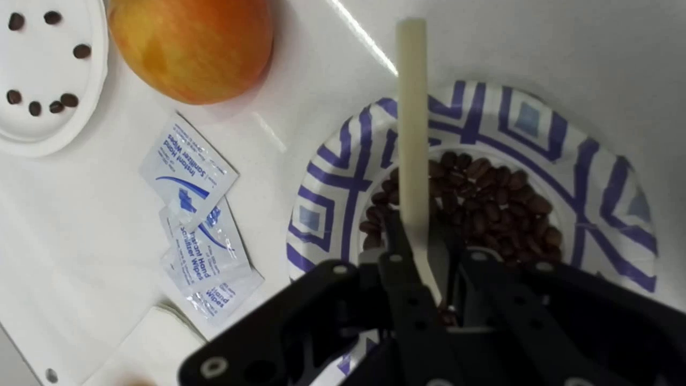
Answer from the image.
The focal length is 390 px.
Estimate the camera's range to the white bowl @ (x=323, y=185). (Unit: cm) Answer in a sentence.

Seen from the camera, the white bowl @ (x=323, y=185) lies at a depth of 18.7 cm.

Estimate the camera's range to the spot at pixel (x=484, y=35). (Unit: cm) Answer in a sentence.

Seen from the camera, the spot at pixel (x=484, y=35) lies at a depth of 18.5 cm.

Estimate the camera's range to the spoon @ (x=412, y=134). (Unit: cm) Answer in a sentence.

Seen from the camera, the spoon @ (x=412, y=134) lies at a depth of 14.9 cm.

